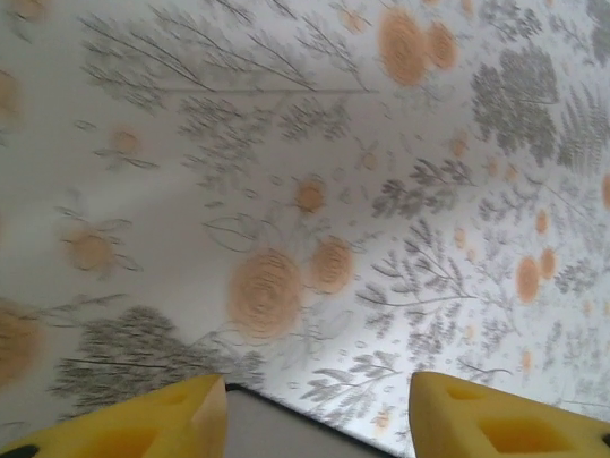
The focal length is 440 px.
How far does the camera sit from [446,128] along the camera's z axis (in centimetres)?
29.6

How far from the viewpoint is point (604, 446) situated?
60mm

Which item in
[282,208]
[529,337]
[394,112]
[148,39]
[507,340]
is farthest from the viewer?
[529,337]

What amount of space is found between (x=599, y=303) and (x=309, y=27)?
1.436 ft

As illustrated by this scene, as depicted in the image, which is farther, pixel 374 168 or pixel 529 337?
pixel 529 337

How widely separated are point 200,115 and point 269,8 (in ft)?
0.218

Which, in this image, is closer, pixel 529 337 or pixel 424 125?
pixel 424 125

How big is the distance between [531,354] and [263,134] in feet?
1.002

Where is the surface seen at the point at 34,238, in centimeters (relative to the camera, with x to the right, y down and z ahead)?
(-9.0, 0.3, 14.7)

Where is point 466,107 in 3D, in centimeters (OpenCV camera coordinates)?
(11.5, -8.6, 31.1)

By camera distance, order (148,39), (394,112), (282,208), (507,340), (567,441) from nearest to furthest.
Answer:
(567,441)
(148,39)
(282,208)
(394,112)
(507,340)

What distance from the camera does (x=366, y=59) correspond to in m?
0.248

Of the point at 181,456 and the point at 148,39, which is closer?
the point at 181,456

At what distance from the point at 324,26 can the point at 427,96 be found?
0.090 m

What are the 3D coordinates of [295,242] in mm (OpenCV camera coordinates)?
(-4, 6, 215)

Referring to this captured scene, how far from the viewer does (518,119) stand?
0.360m

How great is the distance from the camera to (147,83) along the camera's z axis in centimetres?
17.1

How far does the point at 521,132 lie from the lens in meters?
0.362

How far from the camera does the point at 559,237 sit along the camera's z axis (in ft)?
1.330

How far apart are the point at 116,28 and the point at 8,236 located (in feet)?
0.276

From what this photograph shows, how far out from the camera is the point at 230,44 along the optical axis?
0.194 metres

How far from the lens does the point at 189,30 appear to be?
0.599 feet

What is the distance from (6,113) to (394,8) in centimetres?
21.6
